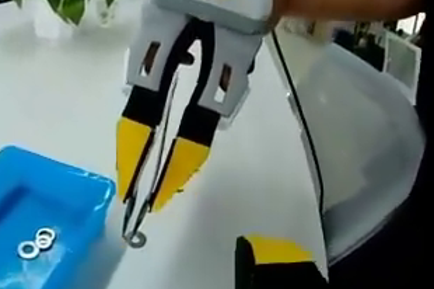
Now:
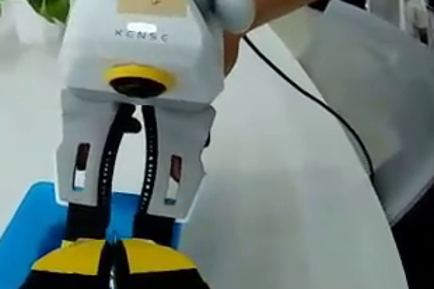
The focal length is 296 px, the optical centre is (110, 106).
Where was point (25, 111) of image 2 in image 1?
[22, 95]
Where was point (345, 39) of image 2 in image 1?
[333, 82]
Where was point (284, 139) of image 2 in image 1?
[244, 161]
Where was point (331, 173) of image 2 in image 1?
[280, 199]
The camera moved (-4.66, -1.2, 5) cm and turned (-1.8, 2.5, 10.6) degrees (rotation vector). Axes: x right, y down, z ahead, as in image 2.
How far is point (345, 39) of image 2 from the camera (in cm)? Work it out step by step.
Match in image 1: (333, 82)
Lens distortion: too large to triangulate
Depth by eye: about 41.0 cm
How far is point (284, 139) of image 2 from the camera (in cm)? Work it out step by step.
Match in image 1: (244, 161)
Lens distortion: too large to triangulate
Depth by eye: about 33.1 cm
